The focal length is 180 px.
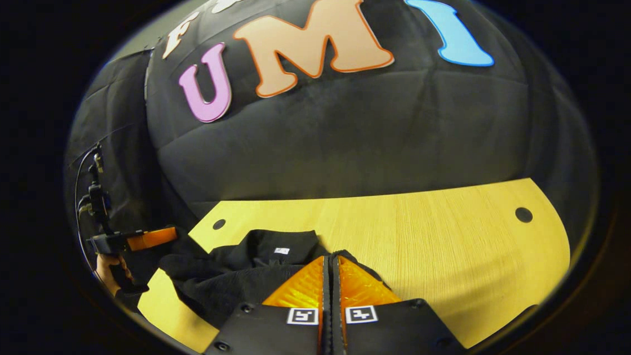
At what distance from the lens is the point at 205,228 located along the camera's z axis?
54.1 cm

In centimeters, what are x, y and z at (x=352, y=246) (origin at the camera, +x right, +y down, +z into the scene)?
(7.0, 14.7, 32.3)

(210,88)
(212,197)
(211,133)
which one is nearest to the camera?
(210,88)

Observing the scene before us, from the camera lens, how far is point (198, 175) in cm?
68.7

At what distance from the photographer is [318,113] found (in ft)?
1.412

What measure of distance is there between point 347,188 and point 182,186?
32.95 inches

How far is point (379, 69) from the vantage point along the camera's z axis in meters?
0.330

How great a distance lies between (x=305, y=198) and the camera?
0.575 m

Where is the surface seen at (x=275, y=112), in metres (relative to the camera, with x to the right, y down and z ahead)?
(-0.109, -0.202, 0.462)

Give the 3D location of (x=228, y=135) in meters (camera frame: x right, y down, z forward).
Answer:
(-0.286, -0.163, 0.544)

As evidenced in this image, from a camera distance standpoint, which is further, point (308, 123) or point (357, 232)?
point (308, 123)

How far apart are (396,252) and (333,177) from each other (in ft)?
0.956

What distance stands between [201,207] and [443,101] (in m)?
1.079

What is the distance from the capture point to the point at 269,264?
0.321 m

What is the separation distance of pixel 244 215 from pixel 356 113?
46.6 cm

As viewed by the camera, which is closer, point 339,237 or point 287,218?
point 339,237

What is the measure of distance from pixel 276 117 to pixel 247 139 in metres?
0.134

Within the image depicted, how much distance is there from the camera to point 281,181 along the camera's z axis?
0.570 metres

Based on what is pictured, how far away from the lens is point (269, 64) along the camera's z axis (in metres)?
0.381

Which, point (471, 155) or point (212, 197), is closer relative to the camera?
point (471, 155)

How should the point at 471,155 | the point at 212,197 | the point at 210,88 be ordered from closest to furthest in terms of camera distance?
the point at 471,155 < the point at 210,88 < the point at 212,197

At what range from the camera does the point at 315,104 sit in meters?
0.420

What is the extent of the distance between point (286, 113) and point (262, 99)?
3.39 inches
